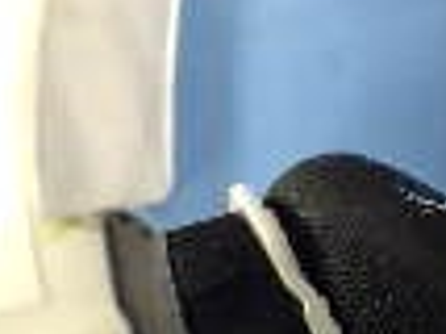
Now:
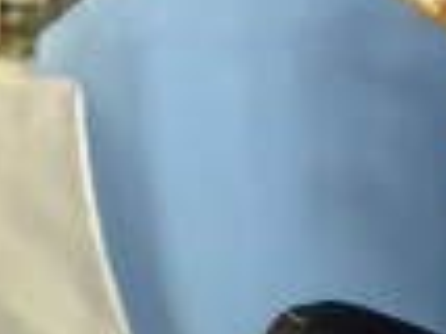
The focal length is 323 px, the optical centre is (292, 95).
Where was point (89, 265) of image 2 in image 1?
[155, 89]
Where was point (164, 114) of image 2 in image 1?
out of view
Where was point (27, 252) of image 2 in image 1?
[106, 57]
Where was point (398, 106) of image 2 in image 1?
out of view
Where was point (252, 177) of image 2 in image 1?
out of view
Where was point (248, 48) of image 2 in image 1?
out of view
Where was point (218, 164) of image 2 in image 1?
out of view
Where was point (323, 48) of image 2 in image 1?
out of view
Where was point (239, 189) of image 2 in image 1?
out of view
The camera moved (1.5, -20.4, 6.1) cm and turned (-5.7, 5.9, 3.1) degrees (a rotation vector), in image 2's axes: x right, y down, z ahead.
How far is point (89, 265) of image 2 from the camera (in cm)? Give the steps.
In image 1: (155, 89)
Lens distortion: too large to triangulate
Depth by eye ≈ 27.0 cm
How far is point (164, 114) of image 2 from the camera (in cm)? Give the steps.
In image 1: out of view, so can't triangulate
Depth by eye ≈ 21.1 cm
